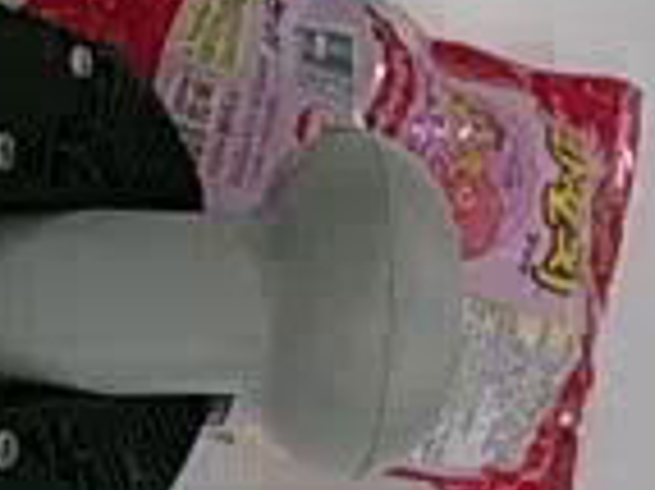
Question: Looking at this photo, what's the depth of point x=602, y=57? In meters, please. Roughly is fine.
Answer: It's roughly 0.44 m from the lens.

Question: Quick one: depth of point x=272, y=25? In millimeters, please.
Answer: About 287 mm from the camera.

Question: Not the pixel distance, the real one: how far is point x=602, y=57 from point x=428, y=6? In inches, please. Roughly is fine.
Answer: About 4 in apart.

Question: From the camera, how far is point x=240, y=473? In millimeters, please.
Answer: 333 mm or so.

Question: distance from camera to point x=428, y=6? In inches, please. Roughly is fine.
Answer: Looks like 15 in.

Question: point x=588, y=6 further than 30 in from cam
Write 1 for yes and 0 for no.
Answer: 0

